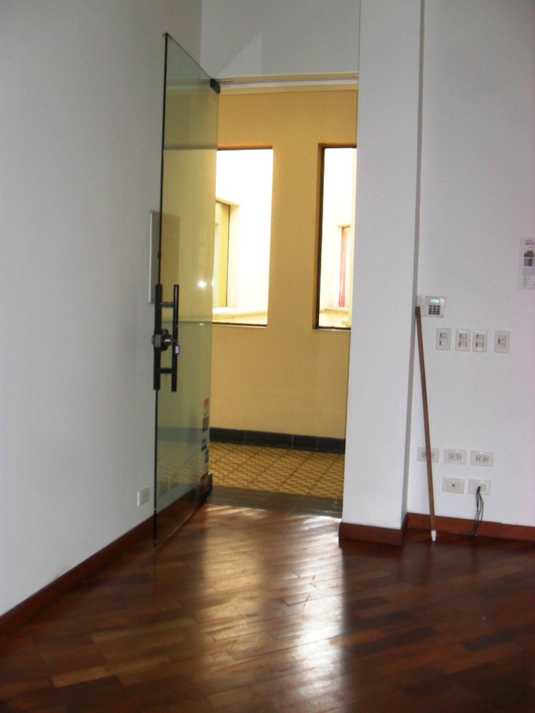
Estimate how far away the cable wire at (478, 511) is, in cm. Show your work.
Endpoints: (480, 486), (472, 537)
Physical size ≈ 27.4 cm
Apparent size = √((480 − 472)² + (537 − 486)²) = 52 px
Focal length ≈ 720 px
Distance from the camera = focal length × physical size / apparent size = 720 × 27.4 / 52 = 379.4 cm
